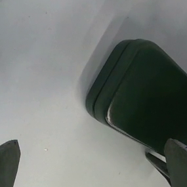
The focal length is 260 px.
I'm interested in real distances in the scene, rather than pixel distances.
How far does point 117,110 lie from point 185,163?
0.07 meters

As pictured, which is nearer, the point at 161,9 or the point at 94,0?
the point at 94,0

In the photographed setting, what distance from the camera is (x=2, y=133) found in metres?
0.17

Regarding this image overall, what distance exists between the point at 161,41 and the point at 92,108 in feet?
0.29

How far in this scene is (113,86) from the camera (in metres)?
0.18

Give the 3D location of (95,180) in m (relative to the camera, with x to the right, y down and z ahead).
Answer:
(0.002, 0.078, 0.227)

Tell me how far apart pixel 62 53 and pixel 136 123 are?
76 millimetres

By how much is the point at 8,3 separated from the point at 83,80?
0.241 feet

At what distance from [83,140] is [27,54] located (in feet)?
0.27

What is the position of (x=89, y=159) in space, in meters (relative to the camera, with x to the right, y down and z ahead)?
(-0.003, 0.056, 0.217)

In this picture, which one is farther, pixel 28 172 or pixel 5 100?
pixel 28 172

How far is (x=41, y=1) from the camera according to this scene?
0.546 feet

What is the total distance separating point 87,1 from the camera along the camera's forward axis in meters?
0.18

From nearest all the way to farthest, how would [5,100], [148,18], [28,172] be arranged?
[5,100], [28,172], [148,18]

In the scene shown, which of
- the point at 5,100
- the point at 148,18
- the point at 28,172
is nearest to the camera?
the point at 5,100

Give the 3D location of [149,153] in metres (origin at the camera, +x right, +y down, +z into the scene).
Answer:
(0.055, 0.060, 0.252)

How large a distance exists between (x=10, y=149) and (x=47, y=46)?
7.6cm

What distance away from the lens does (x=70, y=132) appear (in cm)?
20.2

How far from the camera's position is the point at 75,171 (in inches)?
8.39

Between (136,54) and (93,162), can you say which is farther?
(93,162)

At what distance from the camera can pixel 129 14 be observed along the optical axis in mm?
203

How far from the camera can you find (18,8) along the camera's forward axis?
0.16 metres

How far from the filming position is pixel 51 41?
176 mm
